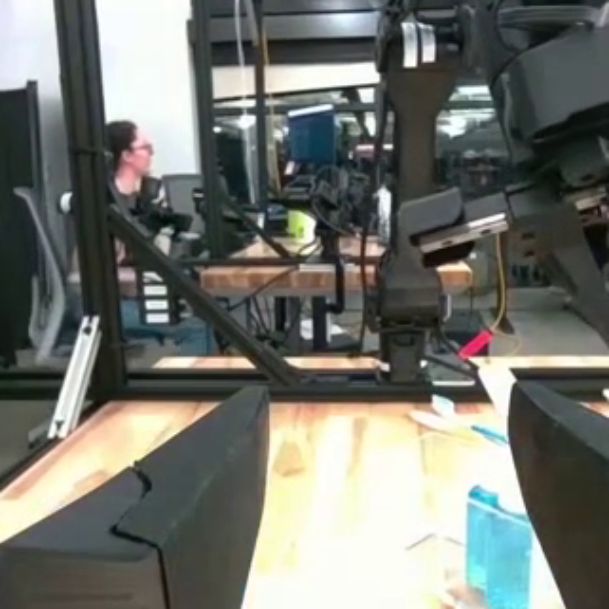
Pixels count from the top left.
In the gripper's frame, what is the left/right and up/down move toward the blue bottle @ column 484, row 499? 77 mm right; 185 mm down
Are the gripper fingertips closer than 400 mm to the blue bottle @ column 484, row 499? yes
